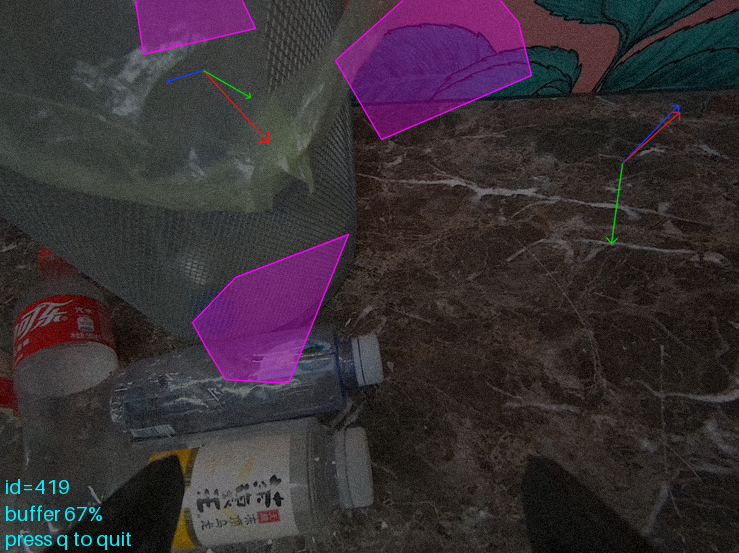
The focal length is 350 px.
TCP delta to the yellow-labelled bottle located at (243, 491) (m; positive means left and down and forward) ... [+0.055, +0.091, +0.058]
